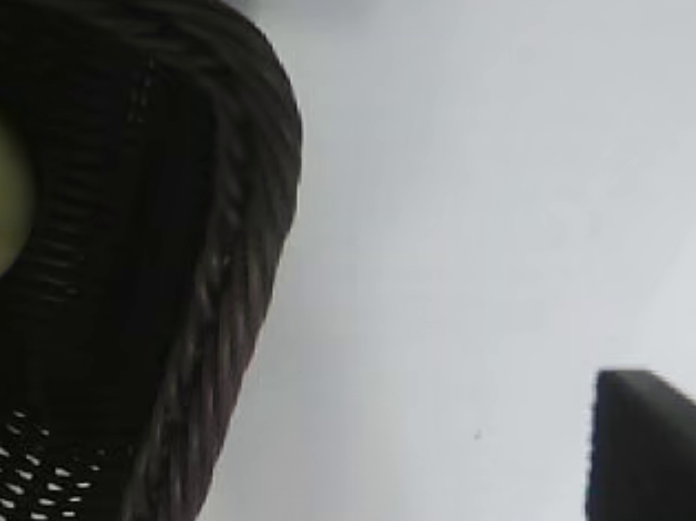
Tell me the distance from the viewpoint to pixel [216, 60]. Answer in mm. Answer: About 187 mm.
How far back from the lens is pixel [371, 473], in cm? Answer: About 31.3 cm.
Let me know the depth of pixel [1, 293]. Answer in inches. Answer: About 11.7 in.
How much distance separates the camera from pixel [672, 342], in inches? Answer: About 11.5 in.
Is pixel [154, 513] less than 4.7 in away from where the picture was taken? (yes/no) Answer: No.
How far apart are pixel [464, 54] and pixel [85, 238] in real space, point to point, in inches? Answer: About 4.3 in.
